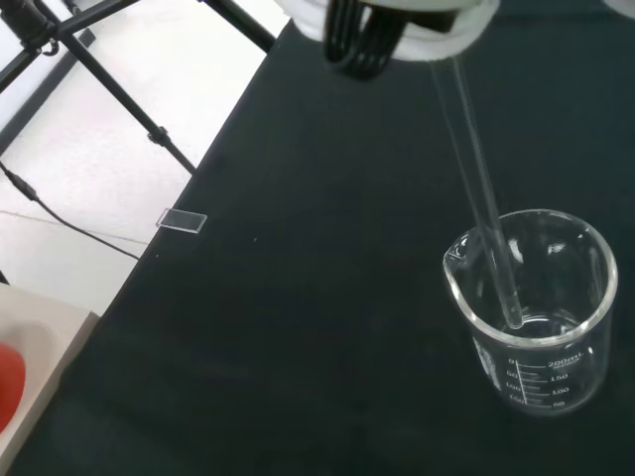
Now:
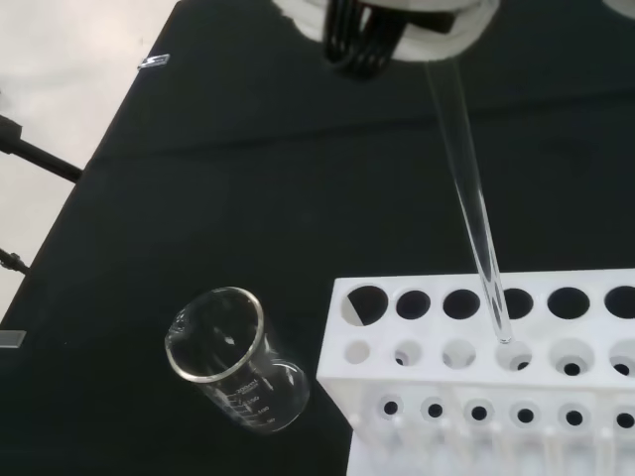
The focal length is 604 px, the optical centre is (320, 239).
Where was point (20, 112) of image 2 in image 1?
out of view
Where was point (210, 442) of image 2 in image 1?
[451, 406]
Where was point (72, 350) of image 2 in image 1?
[264, 249]
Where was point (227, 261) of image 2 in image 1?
[471, 172]
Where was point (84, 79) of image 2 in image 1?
out of view
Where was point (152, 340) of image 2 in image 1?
[366, 256]
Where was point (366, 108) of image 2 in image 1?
out of view
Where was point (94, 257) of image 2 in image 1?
[291, 142]
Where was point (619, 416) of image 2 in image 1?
out of view
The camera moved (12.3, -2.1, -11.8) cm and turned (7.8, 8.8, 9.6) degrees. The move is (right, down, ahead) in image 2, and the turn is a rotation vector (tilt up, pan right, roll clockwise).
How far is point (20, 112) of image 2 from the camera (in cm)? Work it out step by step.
Match in image 1: out of view, so can't triangulate
Depth by eye ≈ 265.8 cm
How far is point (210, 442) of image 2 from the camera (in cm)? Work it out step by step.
Match in image 1: (451, 406)
Lens distortion: small
Corrected for the turn = (451, 406) rotated by (-7.8, -8.8, -9.6) degrees = (394, 475)
Disparity in x = 394 - 210 = 184 px
Pixels from centre = 394 - 320 = 74 px
Depth = (focal length · move right - pixels from centre · move ahead) / disparity = (604 · 12.3 - 74 · (-11.8)) / 184 = (7429.2 - (-873.2)) / 184 = 8302.4 / 184 = 45.1 cm
